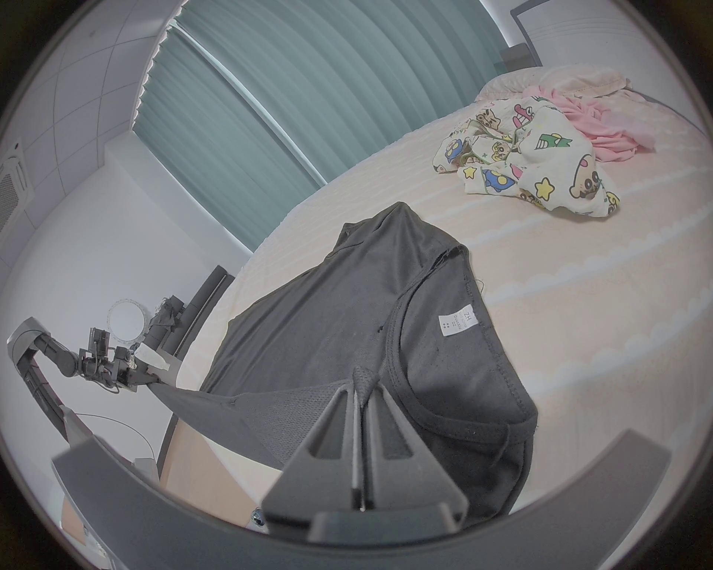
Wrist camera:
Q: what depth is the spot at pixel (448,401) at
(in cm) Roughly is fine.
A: 11
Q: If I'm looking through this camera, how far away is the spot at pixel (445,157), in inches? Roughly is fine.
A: 12
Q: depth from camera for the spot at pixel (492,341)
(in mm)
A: 122
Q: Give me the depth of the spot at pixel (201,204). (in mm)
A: 1930
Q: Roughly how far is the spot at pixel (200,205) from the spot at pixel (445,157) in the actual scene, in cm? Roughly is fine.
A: 284
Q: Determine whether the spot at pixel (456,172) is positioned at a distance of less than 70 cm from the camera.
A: yes
